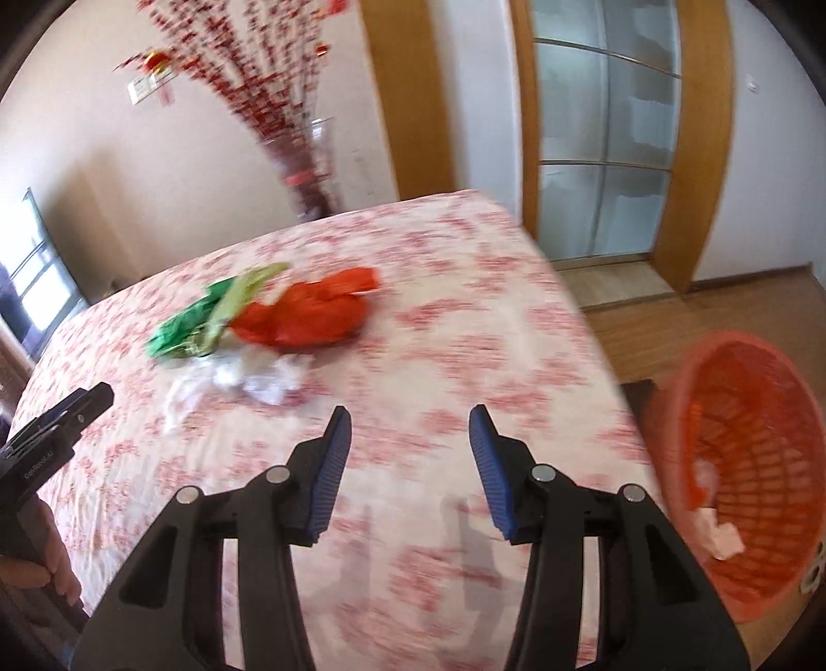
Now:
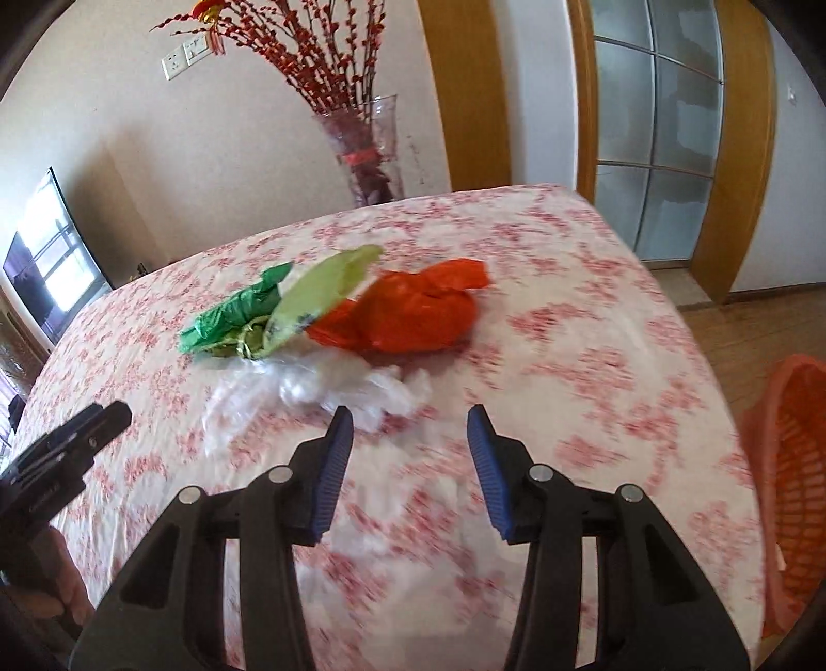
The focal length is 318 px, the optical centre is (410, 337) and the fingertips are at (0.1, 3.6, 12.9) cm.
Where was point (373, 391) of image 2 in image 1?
[277, 374]
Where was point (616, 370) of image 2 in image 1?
[488, 353]
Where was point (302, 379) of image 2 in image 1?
[231, 368]
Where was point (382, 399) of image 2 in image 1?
[283, 379]
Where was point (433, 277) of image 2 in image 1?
[328, 284]
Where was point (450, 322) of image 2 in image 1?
[338, 319]
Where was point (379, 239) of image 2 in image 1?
[307, 253]
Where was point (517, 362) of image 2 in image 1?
[398, 349]
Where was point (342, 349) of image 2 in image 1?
[258, 344]
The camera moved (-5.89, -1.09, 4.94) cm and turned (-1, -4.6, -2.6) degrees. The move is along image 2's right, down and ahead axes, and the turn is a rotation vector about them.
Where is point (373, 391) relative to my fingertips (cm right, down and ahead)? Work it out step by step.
Same point in image 1: (277, 374)
Lens distortion: too large to triangulate
Depth by eye ≈ 17.1 cm
Right of the camera = (x - centre x) * depth / focal length = (373 - 410) * 17.1 / 318 = -2.0 cm
Down from the camera = (y - centre y) * depth / focal length = (391 - 337) * 17.1 / 318 = 2.9 cm
From the fingertips = (right, down, depth) - fingertips = (-2.0, 2.9, 17.1) - (0.1, 3.6, 12.9) = (-2.1, -0.7, 4.2) cm
Between the fingers? no
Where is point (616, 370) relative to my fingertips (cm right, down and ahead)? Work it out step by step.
Same point in image 1: (488, 353)
Lens distortion: too large to triangulate
Depth by eye ≈ 17.5 cm
Right of the camera ≈ 13.4 cm
Down from the camera ≈ 2.2 cm
From the fingertips = (right, down, depth) - fingertips = (13.4, 2.2, 17.5) - (0.1, 3.6, 12.9) = (13.3, -1.4, 4.6) cm
Between the fingers? no
